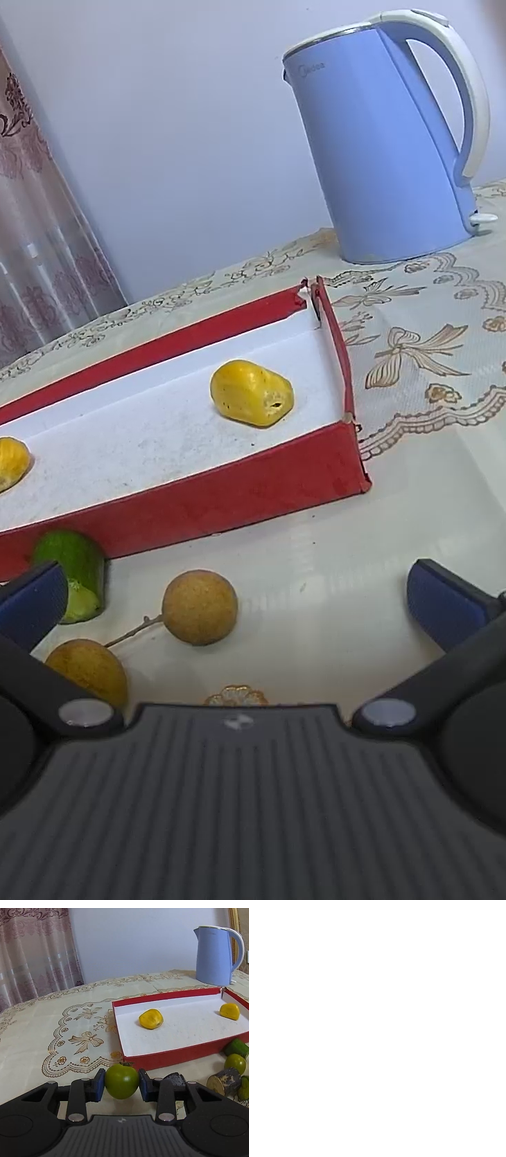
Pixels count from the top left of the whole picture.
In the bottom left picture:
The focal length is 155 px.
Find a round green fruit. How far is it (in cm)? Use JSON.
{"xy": [122, 1080], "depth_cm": 12.8}
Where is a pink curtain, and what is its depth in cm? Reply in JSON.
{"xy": [10, 950], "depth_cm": 65.0}
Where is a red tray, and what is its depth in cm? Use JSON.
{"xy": [174, 1056], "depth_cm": 20.1}
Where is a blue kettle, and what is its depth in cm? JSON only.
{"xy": [216, 956], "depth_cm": 42.9}
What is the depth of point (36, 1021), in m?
0.404
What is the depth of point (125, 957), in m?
1.150
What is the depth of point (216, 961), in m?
0.440
